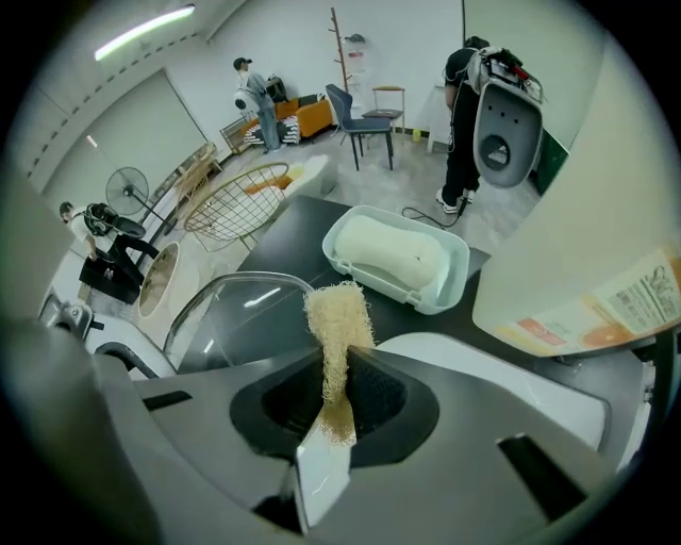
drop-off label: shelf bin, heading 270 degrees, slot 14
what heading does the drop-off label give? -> 270 degrees
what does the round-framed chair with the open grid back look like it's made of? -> metal wire
What's the camera depth reading for the surface at (439, 271) in cm? -> 11.2 cm
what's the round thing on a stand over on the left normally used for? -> blowing air to cool people
distance the pale loofah scrubber seen at (338, 315) and the white soap dish seen at (396, 259)
Answer in cm. -> 6.1 cm
Estimate the distance between the camera and the pale loofah scrubber seen at (338, 315). Answer in cm. -> 9.9 cm
How far into the scene is the white soap dish seen at (396, 259), counting from the camera in cm? -> 12.0 cm
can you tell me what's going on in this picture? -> a gripper is holding a pale, fibrous scrubber over a dark table with a soap dish and a big bottle on it, while a few people wearing bulky backpack gear are around the room with chairs and a fan.
